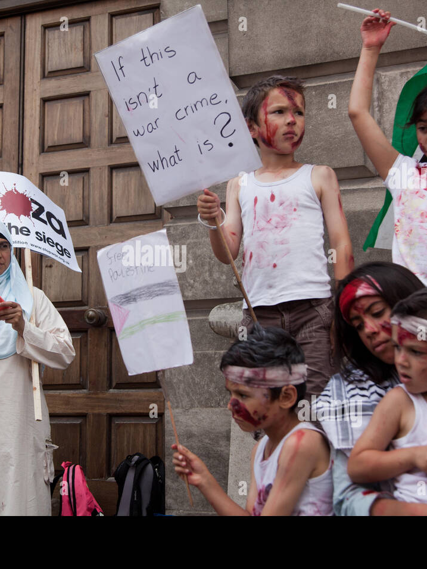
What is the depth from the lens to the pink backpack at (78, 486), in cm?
422.7
